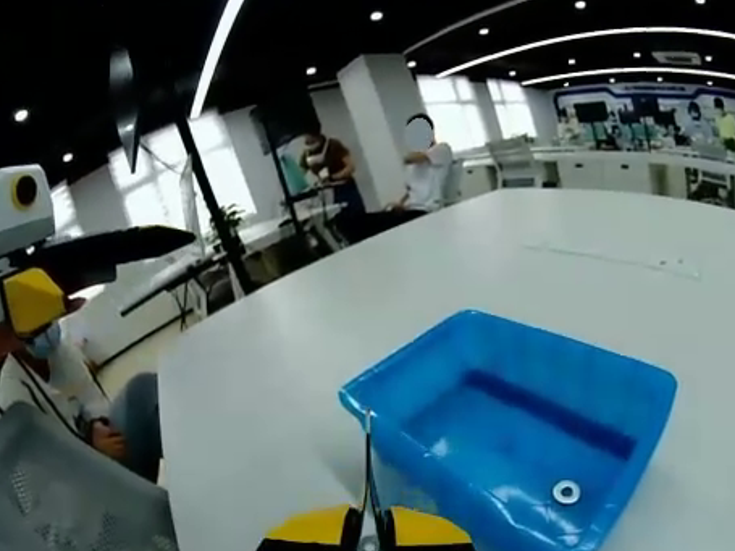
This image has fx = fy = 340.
Please give distance of point [391, 144] from point [495, 92]. In metres, please.
3.42 meters

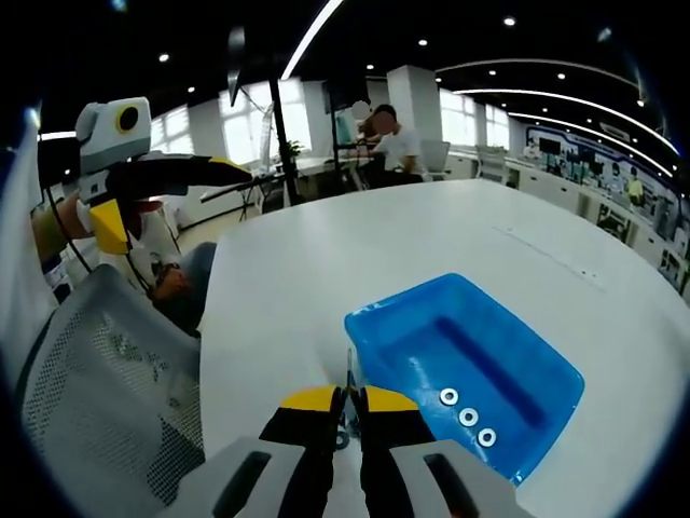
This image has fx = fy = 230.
Please give distance of point [513, 198] from point [297, 398]. In metres, please.
0.91 meters

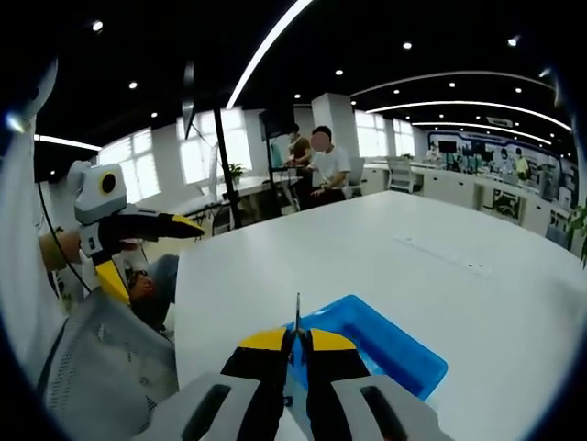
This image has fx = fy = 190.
Please give distance of point [255, 111] from point [329, 108]. In metres, please.
1.75 meters

